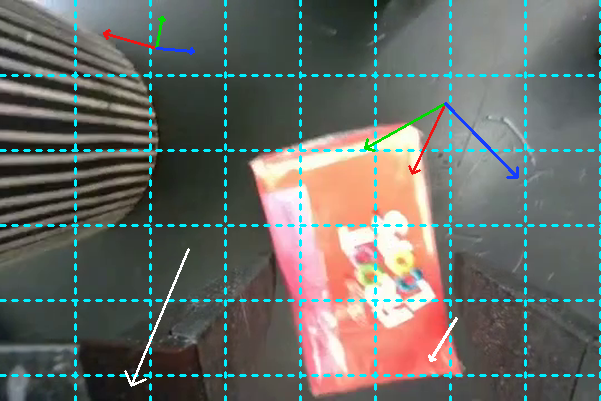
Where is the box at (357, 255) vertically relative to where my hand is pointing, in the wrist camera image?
Up: 0.3 cm.
